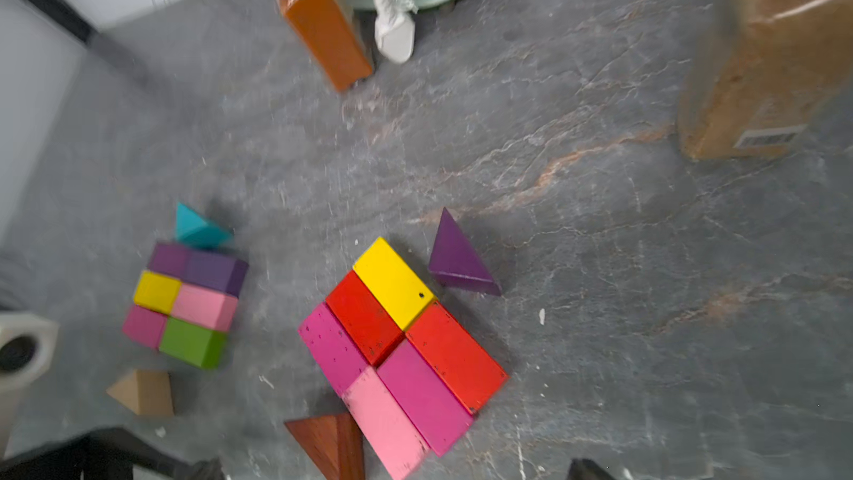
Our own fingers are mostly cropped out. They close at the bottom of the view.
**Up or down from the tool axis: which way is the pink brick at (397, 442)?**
You'd move down.

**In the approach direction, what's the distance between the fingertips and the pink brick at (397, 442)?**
3.4 inches along the approach axis.

